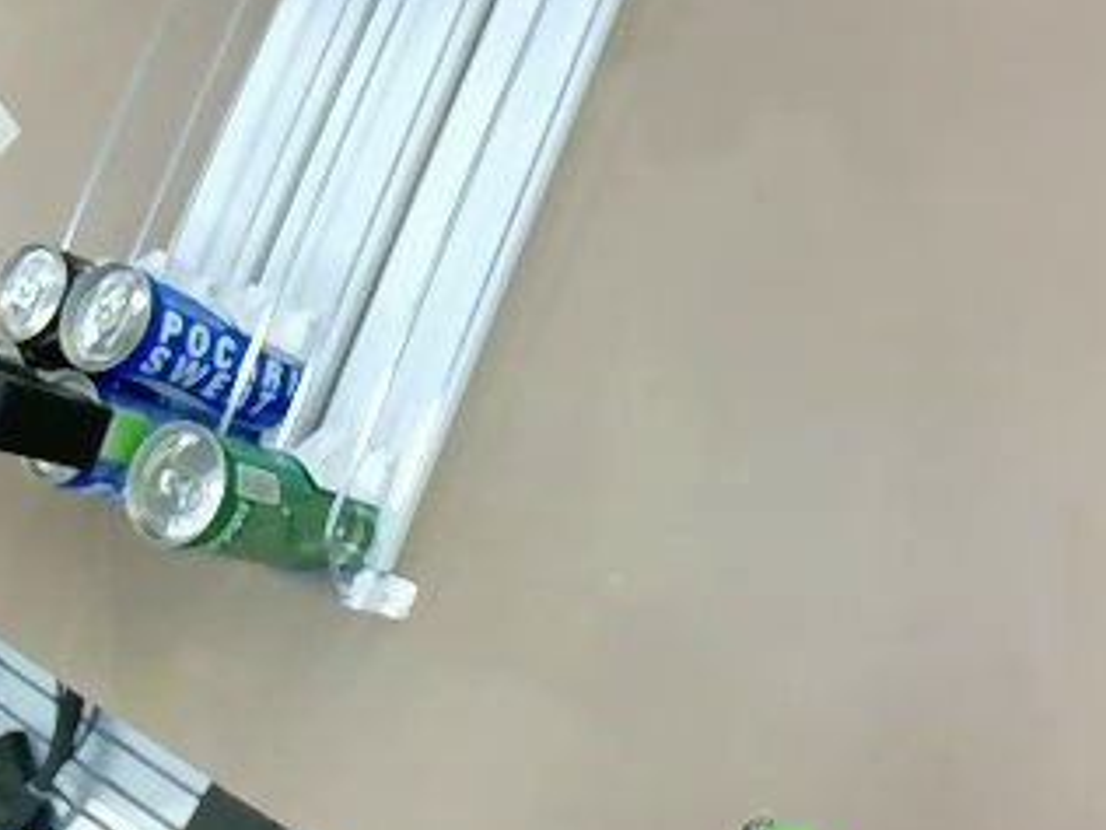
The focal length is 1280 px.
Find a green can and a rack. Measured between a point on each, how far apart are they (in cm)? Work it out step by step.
Green can: pixel (197, 495), depth ≈ 51.3 cm
Rack: pixel (348, 197), depth ≈ 67.4 cm
Gap across the image ≈ 16.4 cm
Depth gap = 67.4 - 51.3 = 16.1 cm
Distance = √(gap across the image² + depth gap²) = √(16.4² + 16.1²) = 23.0 cm
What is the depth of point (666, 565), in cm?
56.4
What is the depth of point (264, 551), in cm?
55.3
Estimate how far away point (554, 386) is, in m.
0.604
